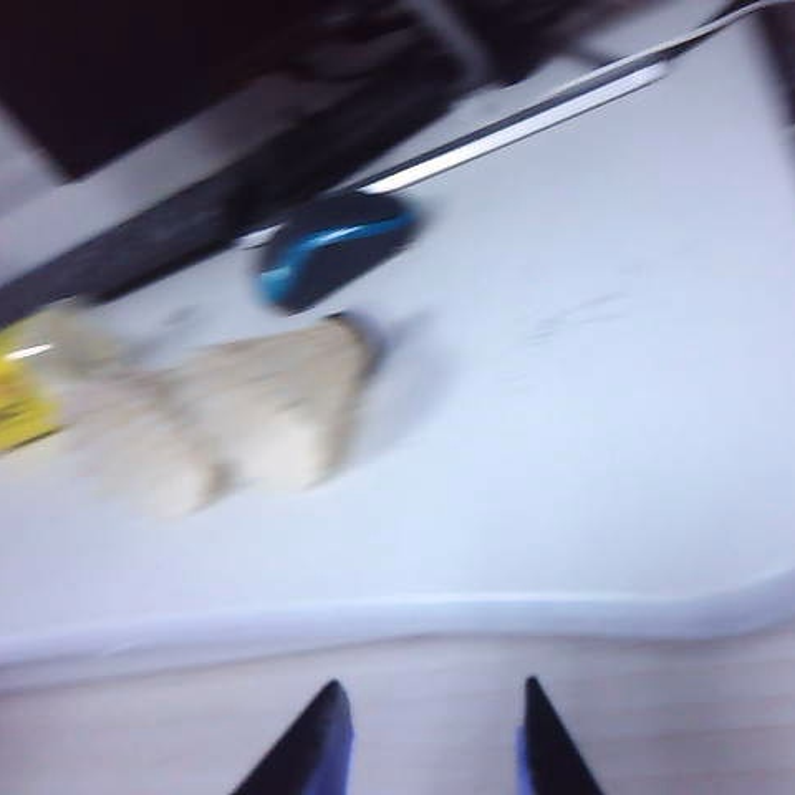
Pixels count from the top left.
[request] What lateral correction lines the TCP up with the blue-black mouse at [337, 236]? No need to be exact.
[reply] 9 cm left.
[request] Robot, how far forward along the tool axis is the blue-black mouse at [337, 236] from your fingertips? No need to be exact.
[reply] About 30 cm.
